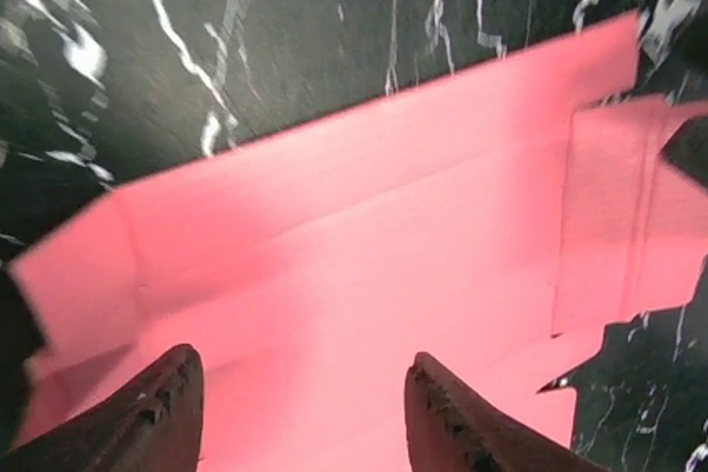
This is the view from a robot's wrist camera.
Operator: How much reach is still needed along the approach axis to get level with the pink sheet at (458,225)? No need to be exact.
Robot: ~0.05m
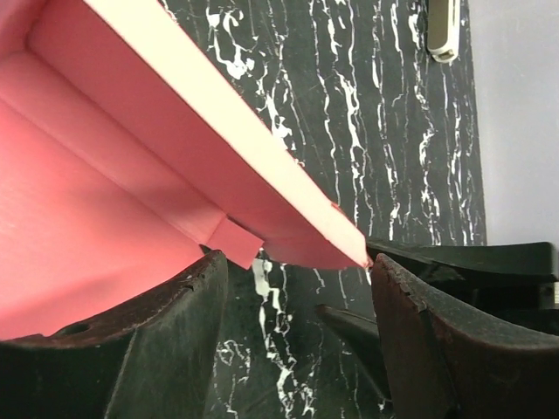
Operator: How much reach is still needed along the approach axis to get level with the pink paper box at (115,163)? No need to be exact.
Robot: ~0.05m
